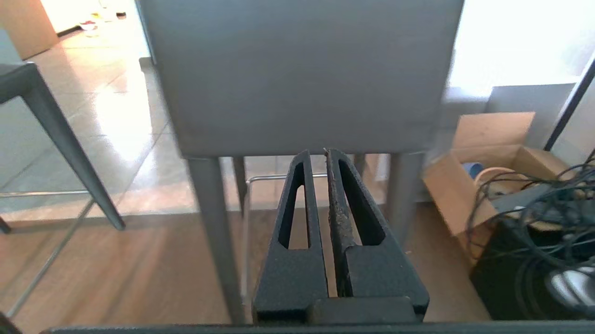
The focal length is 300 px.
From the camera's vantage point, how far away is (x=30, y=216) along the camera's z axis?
104.5 centimetres

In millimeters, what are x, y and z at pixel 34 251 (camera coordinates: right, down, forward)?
(-838, 254, 933)

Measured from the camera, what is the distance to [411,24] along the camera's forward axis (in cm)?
32.8

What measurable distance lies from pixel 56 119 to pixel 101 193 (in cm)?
25.8

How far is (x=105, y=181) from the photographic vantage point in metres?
1.189

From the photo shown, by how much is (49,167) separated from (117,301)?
2.686ft

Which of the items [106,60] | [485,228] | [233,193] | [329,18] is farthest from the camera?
[106,60]

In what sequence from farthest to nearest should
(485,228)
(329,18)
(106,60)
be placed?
(106,60) → (485,228) → (329,18)

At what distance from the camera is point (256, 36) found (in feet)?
1.098

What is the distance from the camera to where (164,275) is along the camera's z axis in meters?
0.864

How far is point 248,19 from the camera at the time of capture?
1.064ft

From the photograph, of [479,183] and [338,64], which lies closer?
[338,64]

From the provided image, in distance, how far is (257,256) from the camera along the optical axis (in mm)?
916

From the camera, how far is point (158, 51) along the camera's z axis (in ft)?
1.137

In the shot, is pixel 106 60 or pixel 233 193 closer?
pixel 233 193

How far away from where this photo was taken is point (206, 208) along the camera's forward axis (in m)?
0.492

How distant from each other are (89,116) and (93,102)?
7.54 inches

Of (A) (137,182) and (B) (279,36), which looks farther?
(A) (137,182)

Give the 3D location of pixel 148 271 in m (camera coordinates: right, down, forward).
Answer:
(-0.447, 0.298, 0.879)

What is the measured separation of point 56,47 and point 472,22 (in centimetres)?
332.8

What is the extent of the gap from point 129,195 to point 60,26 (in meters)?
3.137

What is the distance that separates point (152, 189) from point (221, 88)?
0.924 meters

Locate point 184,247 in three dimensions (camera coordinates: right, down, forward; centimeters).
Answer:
(-36.3, 24.1, 93.8)
